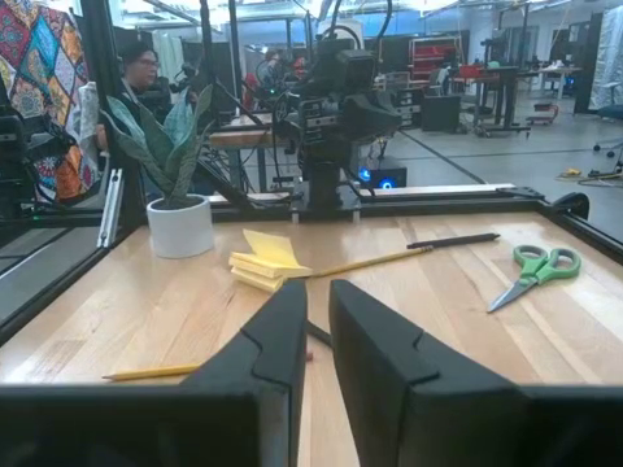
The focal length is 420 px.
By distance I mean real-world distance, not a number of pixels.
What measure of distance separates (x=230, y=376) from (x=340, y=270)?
503 mm

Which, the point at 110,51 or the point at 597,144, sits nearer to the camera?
the point at 110,51

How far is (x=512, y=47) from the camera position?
488.9 centimetres

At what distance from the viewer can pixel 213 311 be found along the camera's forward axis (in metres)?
0.474

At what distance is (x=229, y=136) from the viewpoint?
1.881 m

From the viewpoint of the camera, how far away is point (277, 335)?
0.071m

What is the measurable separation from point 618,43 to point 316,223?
5247 millimetres

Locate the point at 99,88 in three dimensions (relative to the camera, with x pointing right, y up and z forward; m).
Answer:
(-0.344, 0.235, 0.657)

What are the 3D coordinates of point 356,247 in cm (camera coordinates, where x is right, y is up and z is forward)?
(6.5, -2.0, 63.5)

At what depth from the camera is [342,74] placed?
1.971 feet

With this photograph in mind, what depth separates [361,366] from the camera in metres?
0.086

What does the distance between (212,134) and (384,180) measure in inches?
48.61

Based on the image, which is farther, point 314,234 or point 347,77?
point 314,234

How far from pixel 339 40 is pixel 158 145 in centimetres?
30.0

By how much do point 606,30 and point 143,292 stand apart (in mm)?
5652

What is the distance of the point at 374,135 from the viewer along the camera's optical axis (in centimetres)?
56.4

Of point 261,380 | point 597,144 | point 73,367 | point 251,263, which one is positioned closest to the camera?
point 261,380

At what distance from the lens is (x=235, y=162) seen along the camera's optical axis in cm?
204.8

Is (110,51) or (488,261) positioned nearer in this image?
(488,261)

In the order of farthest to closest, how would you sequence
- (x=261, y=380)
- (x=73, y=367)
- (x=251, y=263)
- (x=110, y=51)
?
(x=110, y=51) > (x=251, y=263) > (x=73, y=367) > (x=261, y=380)

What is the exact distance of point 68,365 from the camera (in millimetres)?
389

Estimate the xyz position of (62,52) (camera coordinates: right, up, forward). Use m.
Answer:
(-2.084, 1.520, 3.365)

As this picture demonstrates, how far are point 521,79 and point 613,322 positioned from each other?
215.87 inches
